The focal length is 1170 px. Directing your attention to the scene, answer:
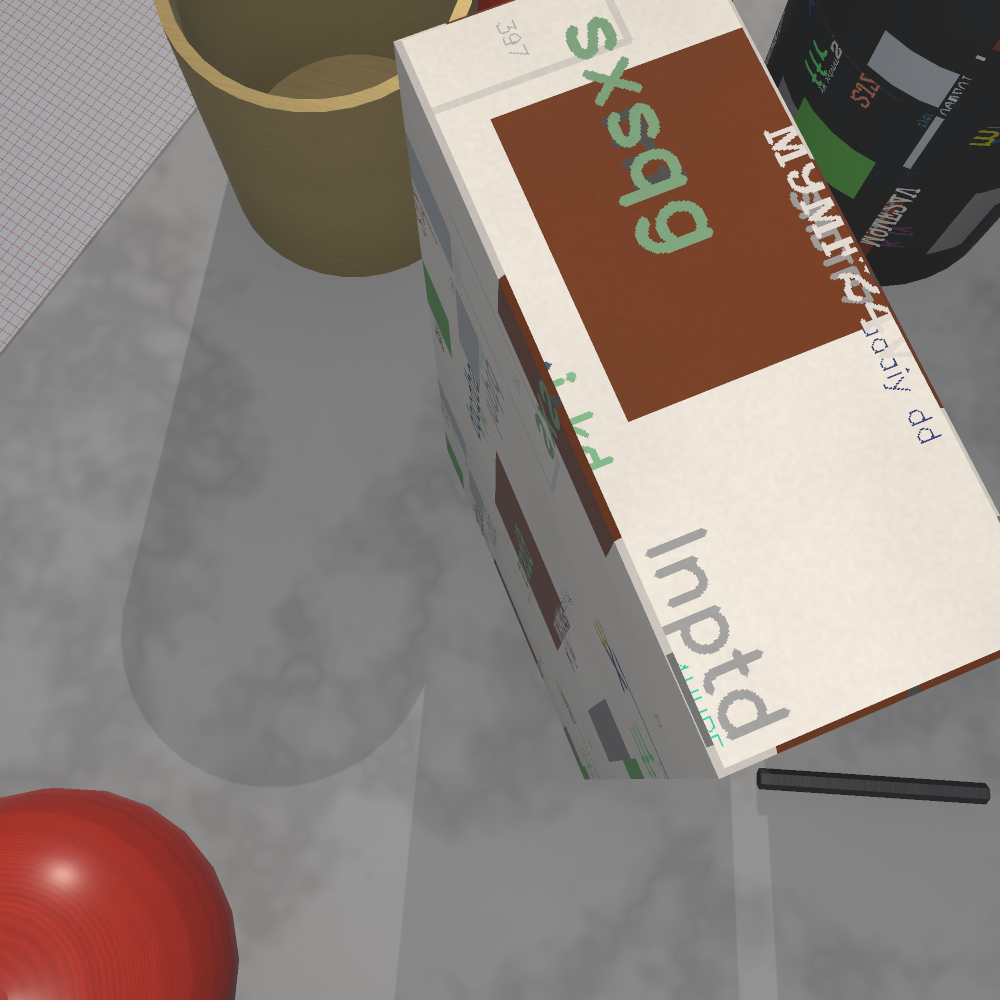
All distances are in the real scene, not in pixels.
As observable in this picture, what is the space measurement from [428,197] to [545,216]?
3.3 cm

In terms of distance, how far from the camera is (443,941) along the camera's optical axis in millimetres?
281

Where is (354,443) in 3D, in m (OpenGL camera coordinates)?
(-0.038, 0.015, -0.309)

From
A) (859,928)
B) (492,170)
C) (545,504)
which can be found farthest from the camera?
(859,928)

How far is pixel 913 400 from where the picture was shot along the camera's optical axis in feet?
0.42

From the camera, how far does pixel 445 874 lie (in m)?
0.28

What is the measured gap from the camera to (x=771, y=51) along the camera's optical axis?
28.4 centimetres

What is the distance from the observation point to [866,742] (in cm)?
29.2

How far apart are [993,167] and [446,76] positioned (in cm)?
16.5

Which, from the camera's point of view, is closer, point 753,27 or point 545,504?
point 545,504

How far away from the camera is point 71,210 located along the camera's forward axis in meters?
1.12

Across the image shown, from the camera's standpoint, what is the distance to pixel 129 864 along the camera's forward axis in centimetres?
23.0

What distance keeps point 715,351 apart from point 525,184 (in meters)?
0.03

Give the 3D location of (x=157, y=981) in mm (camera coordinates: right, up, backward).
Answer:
(-65, -91, -222)

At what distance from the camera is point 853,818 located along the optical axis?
0.945ft

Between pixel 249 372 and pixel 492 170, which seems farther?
pixel 249 372

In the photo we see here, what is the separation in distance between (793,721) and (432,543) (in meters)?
0.19

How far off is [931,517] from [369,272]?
0.721 ft

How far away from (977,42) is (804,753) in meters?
0.17

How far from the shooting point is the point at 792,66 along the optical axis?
265 millimetres

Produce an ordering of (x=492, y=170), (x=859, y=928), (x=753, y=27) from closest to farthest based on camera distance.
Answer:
(x=492, y=170)
(x=859, y=928)
(x=753, y=27)

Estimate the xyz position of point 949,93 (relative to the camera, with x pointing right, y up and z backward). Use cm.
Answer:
(8.8, 8.0, -23.1)
